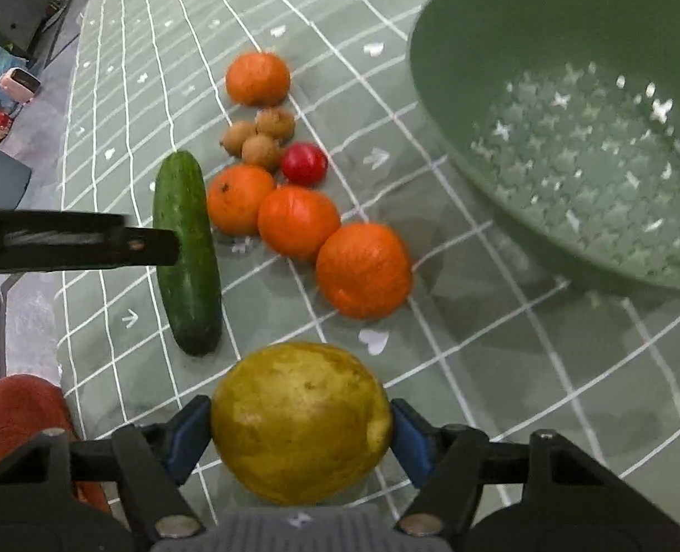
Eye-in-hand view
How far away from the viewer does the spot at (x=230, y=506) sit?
19.9 centimeters.
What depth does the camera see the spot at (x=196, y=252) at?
23.2 centimeters.
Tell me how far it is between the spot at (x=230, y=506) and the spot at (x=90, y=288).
21.1 centimeters.
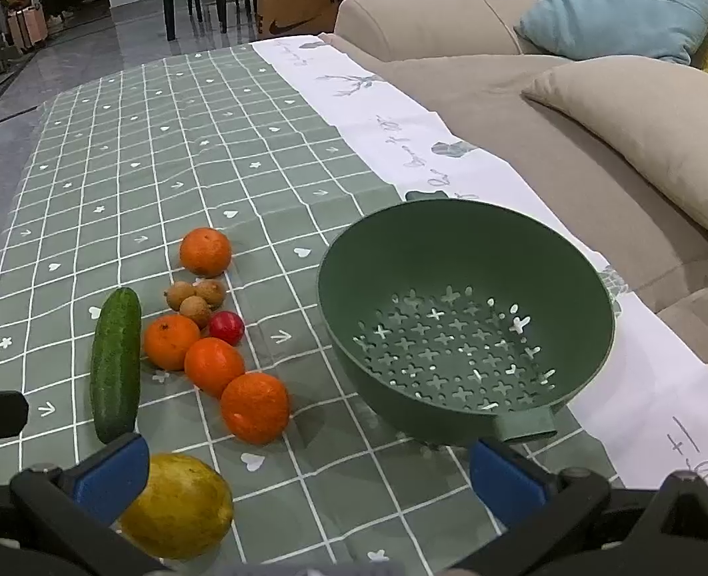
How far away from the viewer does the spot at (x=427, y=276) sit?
40.7 centimeters.
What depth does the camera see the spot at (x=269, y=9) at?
236.6 centimeters.
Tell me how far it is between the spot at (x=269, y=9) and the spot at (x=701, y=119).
241.4 centimeters.
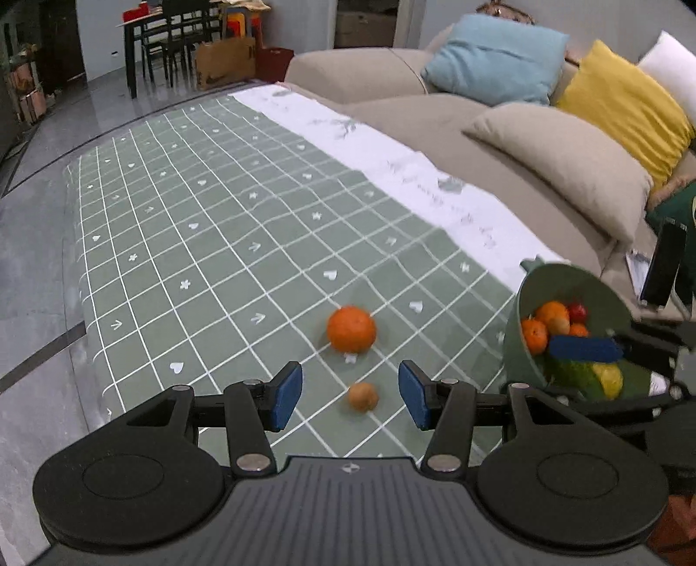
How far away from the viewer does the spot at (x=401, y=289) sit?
37.0 centimeters.
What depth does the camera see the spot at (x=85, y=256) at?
35.9 centimeters.
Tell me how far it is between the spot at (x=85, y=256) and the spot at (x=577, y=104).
123.4 centimeters.
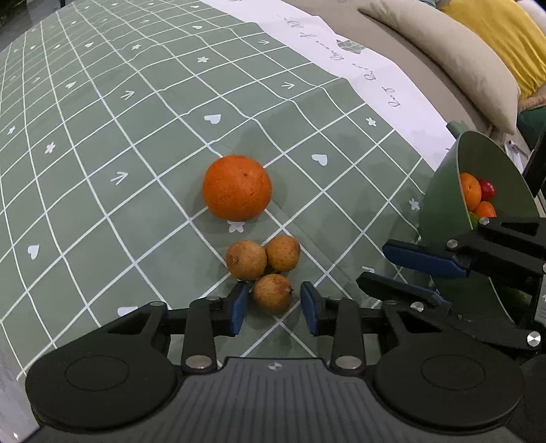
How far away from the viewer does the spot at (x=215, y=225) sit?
17.9 centimeters.
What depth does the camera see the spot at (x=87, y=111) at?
19.0 centimeters.
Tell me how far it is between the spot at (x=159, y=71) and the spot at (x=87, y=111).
9.1 centimeters.
